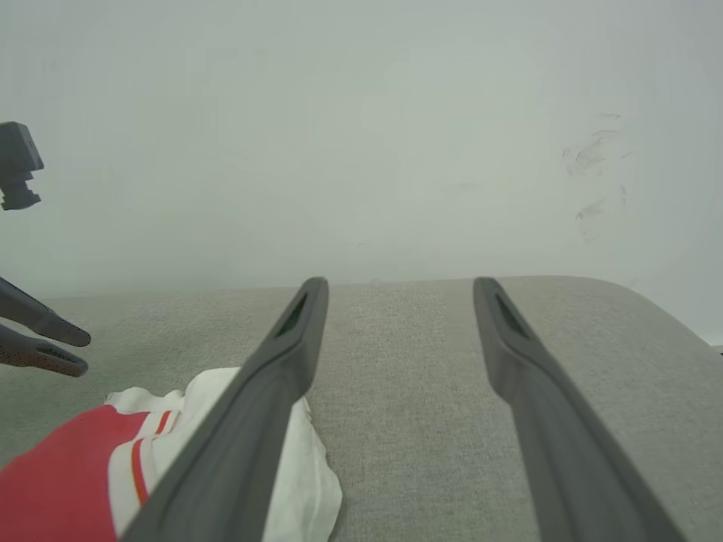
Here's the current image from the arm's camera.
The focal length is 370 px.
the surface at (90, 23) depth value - 45.4 cm
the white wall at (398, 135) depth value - 51.3 cm
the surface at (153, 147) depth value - 52.1 cm
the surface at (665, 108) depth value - 49.0 cm
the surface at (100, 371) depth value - 30.7 cm
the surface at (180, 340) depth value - 34.0 cm
